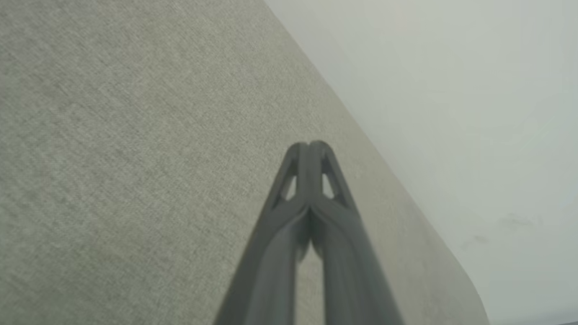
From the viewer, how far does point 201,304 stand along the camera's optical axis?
197 mm

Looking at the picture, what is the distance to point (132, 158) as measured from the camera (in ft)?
0.63

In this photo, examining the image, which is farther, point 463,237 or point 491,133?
point 463,237

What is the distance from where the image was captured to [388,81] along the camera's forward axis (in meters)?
0.66

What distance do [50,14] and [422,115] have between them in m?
0.64

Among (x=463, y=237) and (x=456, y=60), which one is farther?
(x=463, y=237)

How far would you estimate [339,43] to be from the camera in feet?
2.05

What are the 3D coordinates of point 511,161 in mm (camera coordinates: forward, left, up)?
(720, -484, 1)

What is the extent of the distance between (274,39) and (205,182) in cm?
19.4

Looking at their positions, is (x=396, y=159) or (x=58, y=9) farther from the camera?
(x=396, y=159)

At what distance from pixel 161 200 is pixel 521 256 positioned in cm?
103.6

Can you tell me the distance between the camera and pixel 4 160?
0.15 metres

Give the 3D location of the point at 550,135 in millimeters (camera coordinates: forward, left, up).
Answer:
(659, -534, 52)

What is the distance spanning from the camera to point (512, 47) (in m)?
0.56

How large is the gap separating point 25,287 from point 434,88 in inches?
25.85

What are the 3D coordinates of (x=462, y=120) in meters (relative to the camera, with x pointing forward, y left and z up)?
(0.679, -0.353, 0.084)

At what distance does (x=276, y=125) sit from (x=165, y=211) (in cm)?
12.6

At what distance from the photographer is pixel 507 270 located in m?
0.97

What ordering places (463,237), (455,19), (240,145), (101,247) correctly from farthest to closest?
(463,237) > (455,19) > (240,145) > (101,247)

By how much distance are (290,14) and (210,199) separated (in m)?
0.48

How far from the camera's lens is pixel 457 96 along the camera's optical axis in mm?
646

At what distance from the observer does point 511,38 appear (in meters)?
0.55

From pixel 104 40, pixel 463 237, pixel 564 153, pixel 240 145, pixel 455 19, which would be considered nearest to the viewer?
pixel 104 40
